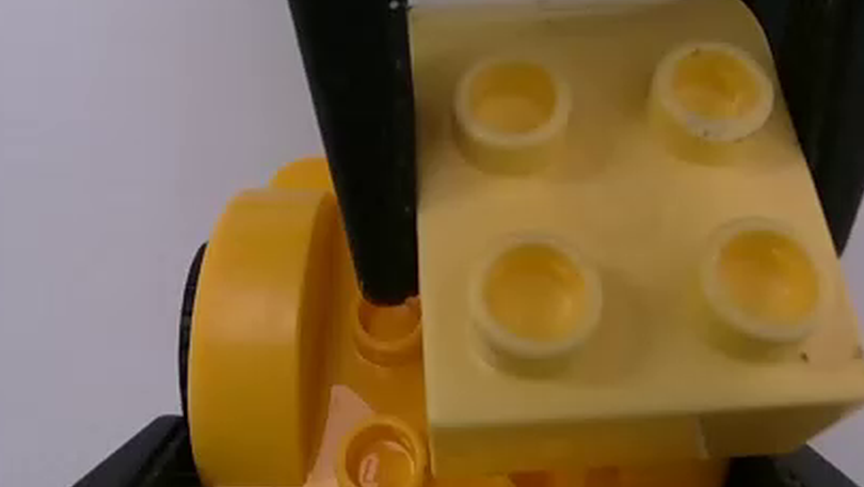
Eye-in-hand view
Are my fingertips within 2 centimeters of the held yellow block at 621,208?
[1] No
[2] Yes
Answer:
[1] No
